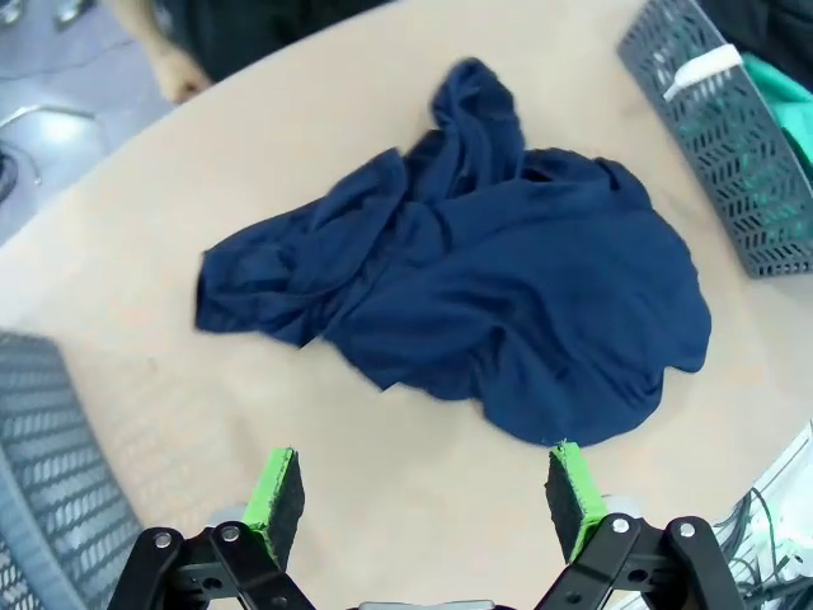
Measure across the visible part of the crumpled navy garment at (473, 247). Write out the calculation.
True span ≈ 21.4 cm
Opposite edges: (425, 391), (518, 119)
Apparent span = √((518 − 425)² + (391 − 119)²) = 287 px
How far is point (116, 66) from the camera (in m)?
1.211
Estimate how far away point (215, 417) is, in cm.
33.1
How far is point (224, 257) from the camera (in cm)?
32.3
